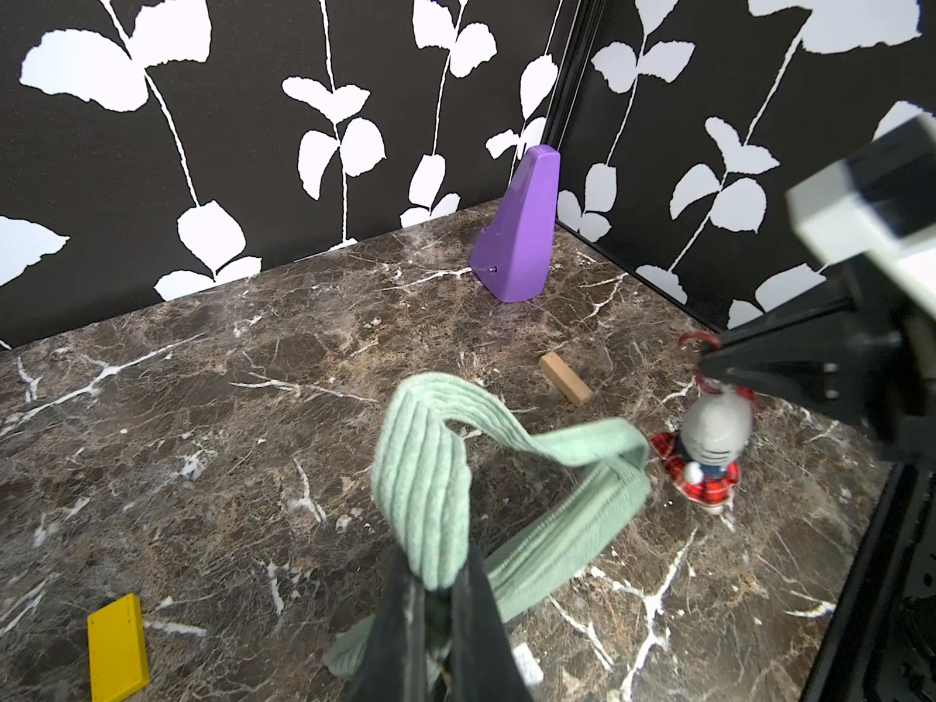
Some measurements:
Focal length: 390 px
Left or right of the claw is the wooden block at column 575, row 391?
right
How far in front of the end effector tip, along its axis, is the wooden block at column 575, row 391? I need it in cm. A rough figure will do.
35
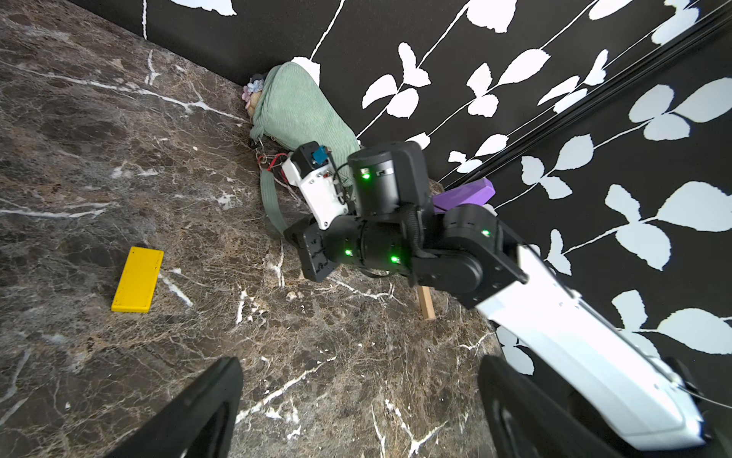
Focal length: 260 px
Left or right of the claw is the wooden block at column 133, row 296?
left
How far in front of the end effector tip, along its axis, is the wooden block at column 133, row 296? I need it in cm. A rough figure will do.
13
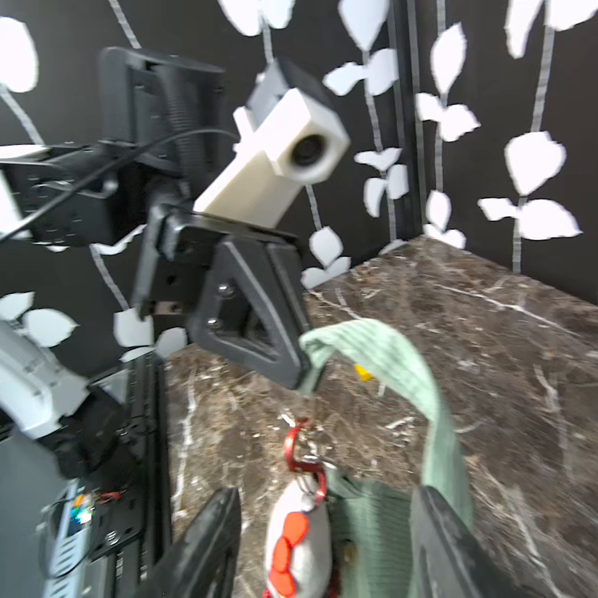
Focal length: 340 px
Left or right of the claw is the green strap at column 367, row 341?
right
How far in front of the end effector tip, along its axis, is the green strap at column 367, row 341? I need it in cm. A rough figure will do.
6
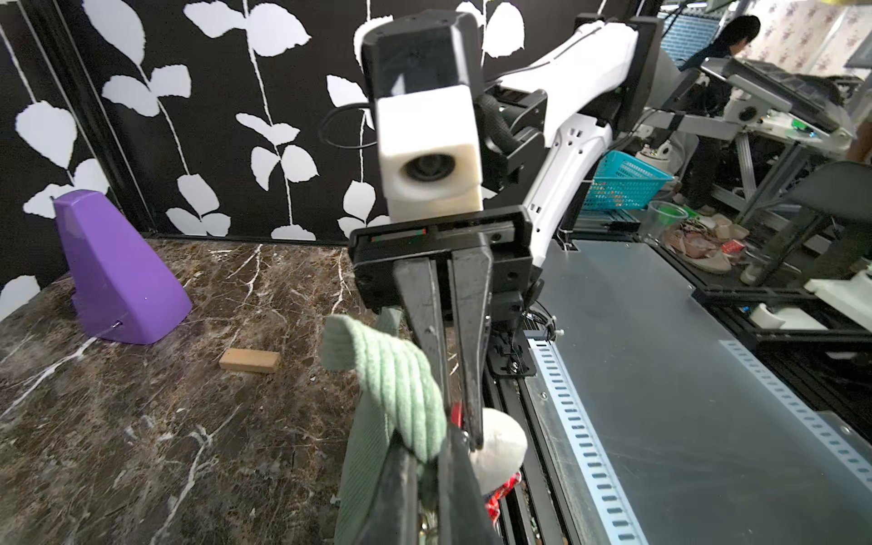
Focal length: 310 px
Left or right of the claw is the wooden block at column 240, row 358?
left
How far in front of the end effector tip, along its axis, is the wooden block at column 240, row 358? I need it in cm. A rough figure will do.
27
